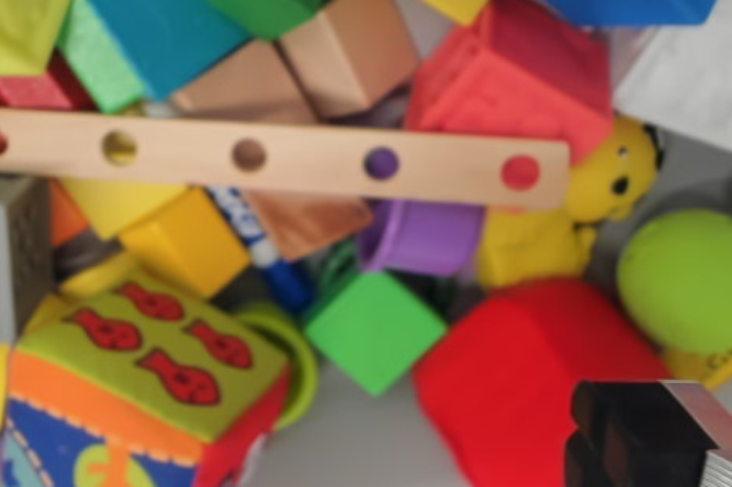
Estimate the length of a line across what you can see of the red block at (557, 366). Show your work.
Physical span ~ 9.4 cm
Opposite edges: (459, 465), (615, 309)
Span in the image = sqrt((615 - 459)**2 + (465 - 309)**2) = 221 px
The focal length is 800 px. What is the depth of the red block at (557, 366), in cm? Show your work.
Distance = focal length * physical span / span in the image = 800 * 9.4 / 221 = 34.0 cm
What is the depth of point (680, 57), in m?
0.284
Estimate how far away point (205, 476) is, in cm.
26.6
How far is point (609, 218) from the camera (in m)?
0.360
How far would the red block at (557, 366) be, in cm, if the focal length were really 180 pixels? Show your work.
Distance = focal length * physical span / span in the image = 180 * 9.4 / 221 = 7.7 cm
